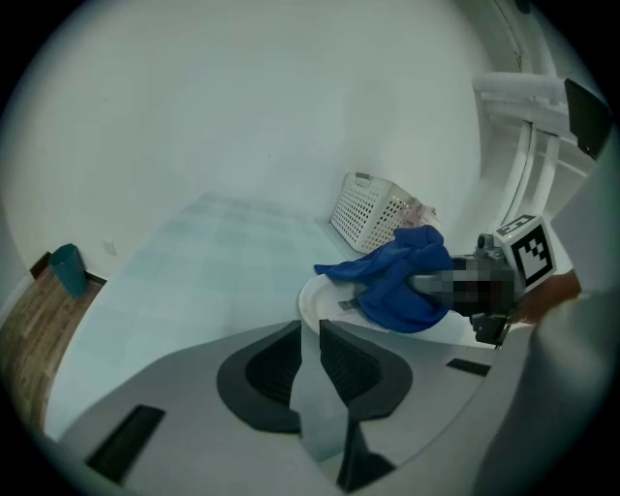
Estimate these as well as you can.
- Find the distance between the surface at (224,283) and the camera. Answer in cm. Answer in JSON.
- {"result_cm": 17.4}
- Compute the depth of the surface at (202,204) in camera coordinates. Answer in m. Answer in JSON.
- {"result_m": 0.334}
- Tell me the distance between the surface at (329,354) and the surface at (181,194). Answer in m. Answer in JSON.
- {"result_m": 0.632}
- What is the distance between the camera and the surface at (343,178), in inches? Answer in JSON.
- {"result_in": 20.4}
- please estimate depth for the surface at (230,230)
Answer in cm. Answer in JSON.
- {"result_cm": 28.3}
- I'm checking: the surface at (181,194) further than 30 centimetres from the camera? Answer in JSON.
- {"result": true}
